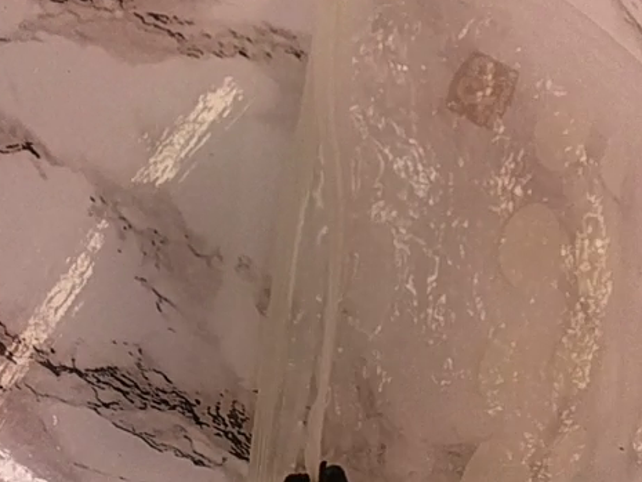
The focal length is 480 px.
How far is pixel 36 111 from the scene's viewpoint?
0.102 m

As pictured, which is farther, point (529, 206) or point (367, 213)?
point (529, 206)

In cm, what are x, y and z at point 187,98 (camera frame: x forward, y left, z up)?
(11.6, 3.4, 3.7)

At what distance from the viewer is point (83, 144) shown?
0.352ft

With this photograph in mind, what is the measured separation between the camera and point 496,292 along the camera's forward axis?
0.154m

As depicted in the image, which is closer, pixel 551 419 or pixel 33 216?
pixel 33 216

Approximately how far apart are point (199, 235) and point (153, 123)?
0.102 ft

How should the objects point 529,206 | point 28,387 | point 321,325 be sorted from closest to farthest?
point 28,387 < point 321,325 < point 529,206

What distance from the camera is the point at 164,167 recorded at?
115 mm

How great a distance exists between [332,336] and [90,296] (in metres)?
0.067

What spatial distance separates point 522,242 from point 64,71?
153 mm

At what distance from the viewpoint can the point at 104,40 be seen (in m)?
0.107

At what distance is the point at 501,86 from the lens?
153mm

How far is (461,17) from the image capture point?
147mm

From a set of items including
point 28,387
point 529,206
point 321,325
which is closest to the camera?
point 28,387

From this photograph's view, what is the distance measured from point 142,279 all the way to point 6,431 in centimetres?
5.8

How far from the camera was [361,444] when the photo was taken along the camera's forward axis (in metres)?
0.138

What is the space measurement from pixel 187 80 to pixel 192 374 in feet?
0.254

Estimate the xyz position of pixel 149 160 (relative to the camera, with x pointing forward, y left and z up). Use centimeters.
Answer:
(11.4, 4.3, 2.0)

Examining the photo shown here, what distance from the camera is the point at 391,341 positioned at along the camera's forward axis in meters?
0.140

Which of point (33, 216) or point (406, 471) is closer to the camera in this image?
point (33, 216)

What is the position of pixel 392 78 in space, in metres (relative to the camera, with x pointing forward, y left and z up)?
(0.137, -0.022, 0.049)

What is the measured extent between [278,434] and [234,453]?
0.046 feet
